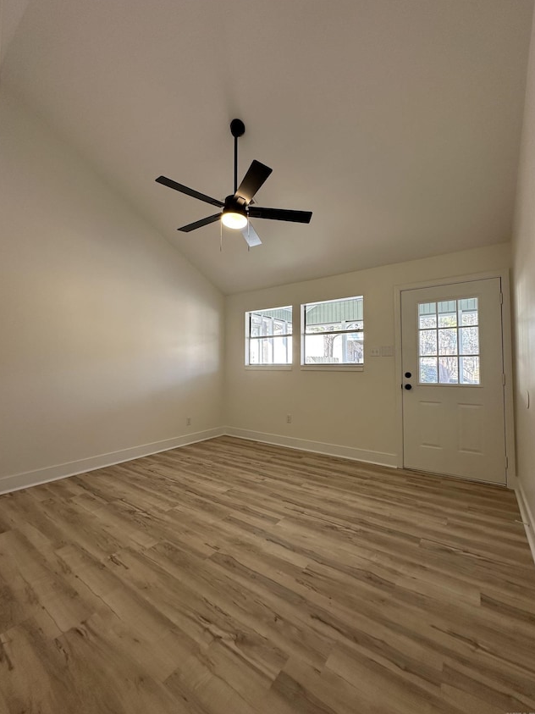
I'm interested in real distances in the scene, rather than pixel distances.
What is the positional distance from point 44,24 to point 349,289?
3.76 metres

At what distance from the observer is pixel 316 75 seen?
2.35 m

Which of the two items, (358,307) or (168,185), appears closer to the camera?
(168,185)

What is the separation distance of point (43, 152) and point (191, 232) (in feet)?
5.59

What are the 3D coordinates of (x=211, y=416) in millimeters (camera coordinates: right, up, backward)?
(-945, -997, -5288)

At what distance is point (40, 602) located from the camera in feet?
5.33

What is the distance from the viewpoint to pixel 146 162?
11.4 feet

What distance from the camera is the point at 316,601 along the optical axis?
1635mm

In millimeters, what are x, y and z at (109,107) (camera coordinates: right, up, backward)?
(-1512, 2385, -3021)

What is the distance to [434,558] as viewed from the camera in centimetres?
200

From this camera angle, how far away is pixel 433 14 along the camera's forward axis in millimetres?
1905

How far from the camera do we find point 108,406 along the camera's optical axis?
12.6 feet

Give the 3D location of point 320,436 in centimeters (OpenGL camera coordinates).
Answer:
(74, -111, -438)

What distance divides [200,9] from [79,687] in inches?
151

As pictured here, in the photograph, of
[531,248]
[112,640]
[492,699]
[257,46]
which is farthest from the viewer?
[257,46]

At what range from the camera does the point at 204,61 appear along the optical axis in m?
2.47

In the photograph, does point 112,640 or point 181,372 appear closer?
point 112,640

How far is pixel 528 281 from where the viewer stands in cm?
205

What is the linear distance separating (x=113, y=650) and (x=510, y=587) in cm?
204

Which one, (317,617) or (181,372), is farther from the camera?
(181,372)

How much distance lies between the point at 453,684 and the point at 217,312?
16.3 feet

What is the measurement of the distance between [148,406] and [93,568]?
8.39 feet

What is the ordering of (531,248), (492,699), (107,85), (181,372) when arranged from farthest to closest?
(181,372), (107,85), (531,248), (492,699)
